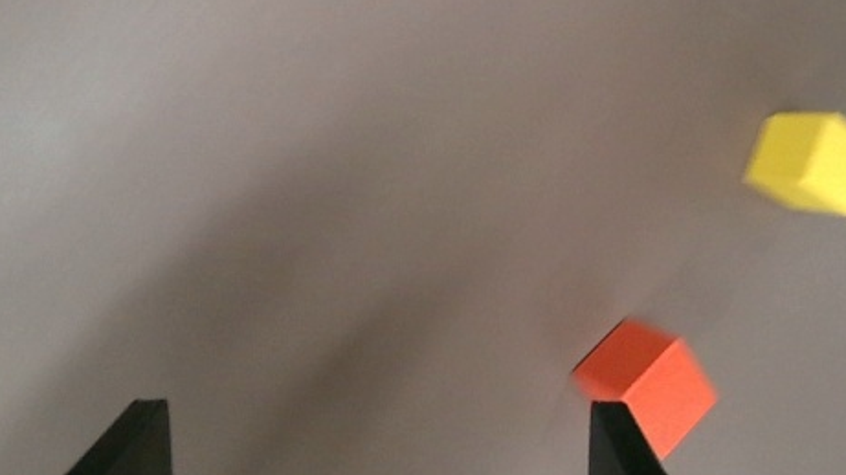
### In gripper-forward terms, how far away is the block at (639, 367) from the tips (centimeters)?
22.5 centimeters

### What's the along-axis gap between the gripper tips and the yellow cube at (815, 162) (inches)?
10.7 inches

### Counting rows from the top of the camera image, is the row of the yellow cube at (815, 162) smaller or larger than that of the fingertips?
smaller

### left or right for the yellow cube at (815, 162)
right

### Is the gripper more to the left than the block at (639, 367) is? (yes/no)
yes

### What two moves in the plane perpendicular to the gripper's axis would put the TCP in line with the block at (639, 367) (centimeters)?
12.8 centimeters to the right, then 8.1 centimeters down

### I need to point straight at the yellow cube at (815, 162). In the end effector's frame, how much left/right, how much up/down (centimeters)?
24.7 centimeters to the right, then 2.9 centimeters up

